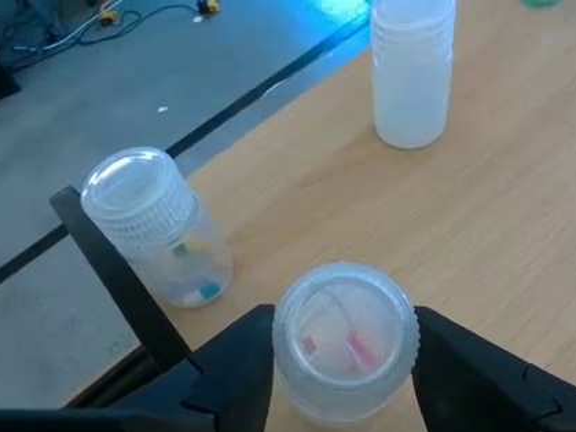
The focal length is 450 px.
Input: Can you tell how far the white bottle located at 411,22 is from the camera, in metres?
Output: 0.164 metres
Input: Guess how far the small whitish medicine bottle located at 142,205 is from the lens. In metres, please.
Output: 0.139 metres
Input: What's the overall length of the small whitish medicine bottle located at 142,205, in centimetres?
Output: 6.6 centimetres
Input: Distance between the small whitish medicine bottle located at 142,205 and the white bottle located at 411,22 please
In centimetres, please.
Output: 11.7 centimetres
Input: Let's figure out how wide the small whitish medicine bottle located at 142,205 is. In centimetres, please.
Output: 3.2 centimetres
